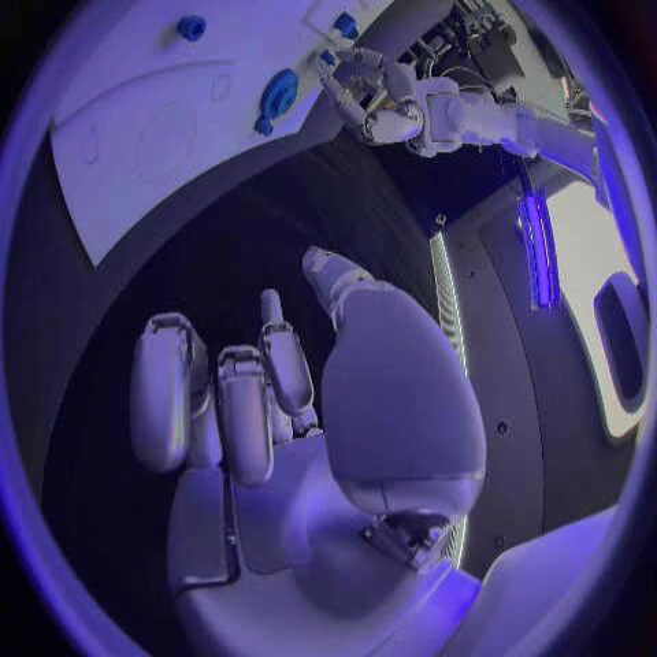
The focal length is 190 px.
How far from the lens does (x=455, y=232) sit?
2.195m

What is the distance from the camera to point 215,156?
0.534 ft

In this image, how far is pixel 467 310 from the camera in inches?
65.44

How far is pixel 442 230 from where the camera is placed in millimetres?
2430

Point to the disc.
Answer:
(279, 93)

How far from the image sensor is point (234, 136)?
16.4 cm

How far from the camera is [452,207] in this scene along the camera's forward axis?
216.9cm

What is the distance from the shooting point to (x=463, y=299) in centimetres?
175.6
